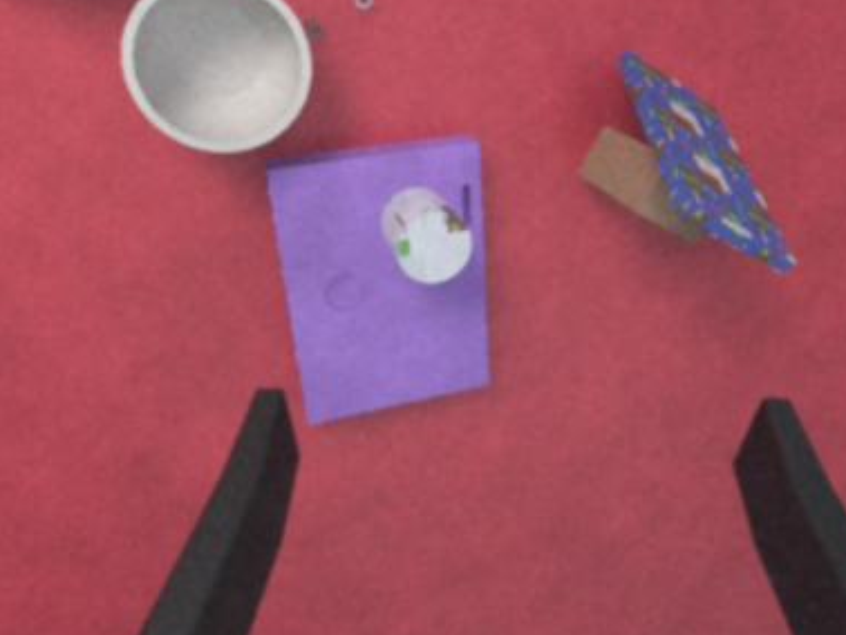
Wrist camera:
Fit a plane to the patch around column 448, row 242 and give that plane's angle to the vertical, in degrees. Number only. 90
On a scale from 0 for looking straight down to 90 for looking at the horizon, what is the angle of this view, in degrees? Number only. 31
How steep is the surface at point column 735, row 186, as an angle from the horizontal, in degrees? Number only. 65
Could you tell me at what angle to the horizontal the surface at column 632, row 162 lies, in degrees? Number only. 90
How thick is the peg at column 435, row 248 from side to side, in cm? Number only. 4.6
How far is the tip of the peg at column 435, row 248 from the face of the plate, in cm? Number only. 4.7
